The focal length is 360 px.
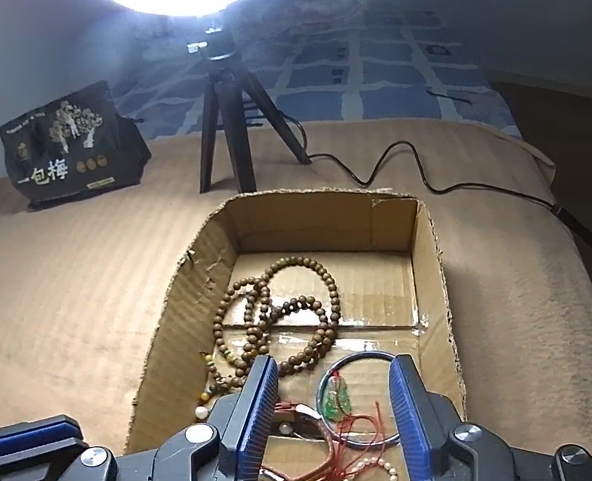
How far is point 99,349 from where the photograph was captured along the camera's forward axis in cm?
28.6

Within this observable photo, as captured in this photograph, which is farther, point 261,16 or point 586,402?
point 261,16

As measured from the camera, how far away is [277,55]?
80.3 centimetres

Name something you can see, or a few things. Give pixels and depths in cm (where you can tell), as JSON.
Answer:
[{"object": "long brown bead necklace", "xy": [276, 316]}, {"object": "tripod", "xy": [237, 137], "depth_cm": 31.7}, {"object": "red cord", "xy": [359, 431]}, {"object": "dark printed bag", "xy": [70, 145], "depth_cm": 42.6}, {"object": "green pendant", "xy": [338, 398], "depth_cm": 22.0}, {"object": "cream strap", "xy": [285, 478], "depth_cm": 16.8}]

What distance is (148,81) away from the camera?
2.828ft

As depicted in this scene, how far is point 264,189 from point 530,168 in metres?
0.33

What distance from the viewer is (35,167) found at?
0.43 metres

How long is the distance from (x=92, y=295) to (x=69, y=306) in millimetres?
32

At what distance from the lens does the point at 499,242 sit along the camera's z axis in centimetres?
29.7

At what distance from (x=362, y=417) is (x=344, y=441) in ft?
0.07

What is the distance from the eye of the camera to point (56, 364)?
281 millimetres

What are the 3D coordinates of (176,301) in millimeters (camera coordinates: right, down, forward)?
(-83, 40, 238)

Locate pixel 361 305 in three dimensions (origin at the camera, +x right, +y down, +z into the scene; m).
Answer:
(0.049, 0.049, 0.267)

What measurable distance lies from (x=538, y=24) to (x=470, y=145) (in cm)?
129.9

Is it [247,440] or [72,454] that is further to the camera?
[72,454]

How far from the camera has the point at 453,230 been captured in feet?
1.04

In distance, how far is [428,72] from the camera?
2.075 feet

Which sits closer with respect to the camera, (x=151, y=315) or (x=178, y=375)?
(x=178, y=375)
